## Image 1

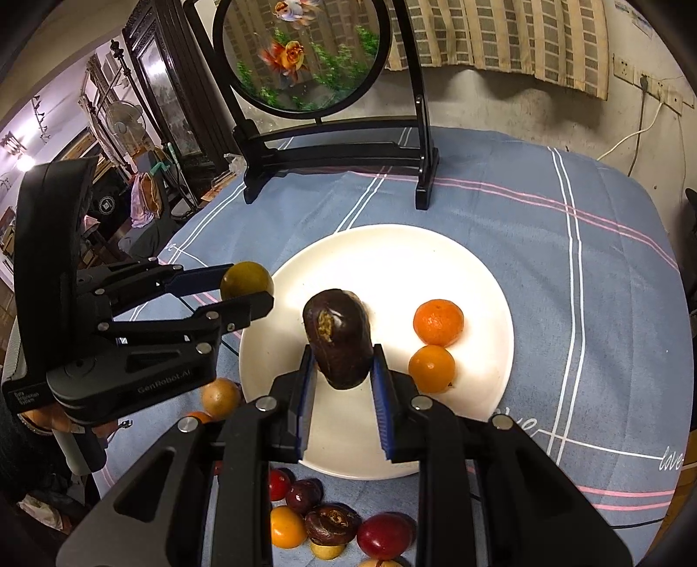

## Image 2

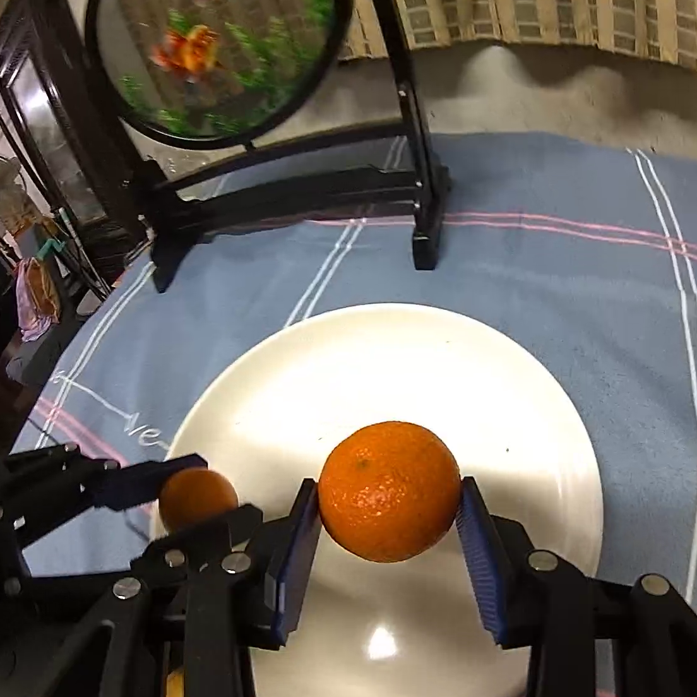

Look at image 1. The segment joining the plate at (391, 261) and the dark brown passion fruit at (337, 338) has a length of 208 mm.
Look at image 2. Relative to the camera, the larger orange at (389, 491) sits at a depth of 99 mm.
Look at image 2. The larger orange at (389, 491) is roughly 43 mm across.
